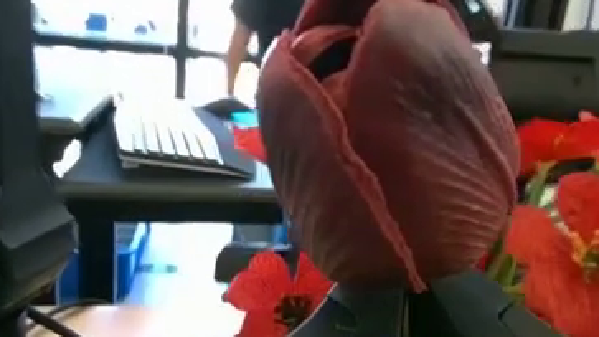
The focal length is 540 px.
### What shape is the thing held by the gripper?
It is roughly egg-shaped, with overlapping layers.

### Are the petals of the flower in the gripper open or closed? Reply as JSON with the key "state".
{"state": "closed"}

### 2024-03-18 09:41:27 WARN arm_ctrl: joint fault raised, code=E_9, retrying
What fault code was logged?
The logged fault code is E_9.

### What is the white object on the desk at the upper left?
It is a computer keyboard.

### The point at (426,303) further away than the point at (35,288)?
no

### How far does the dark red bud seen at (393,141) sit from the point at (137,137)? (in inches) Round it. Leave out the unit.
29

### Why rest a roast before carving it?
Resting lets the juices settle back through the meat, so less runs out when it is cut.

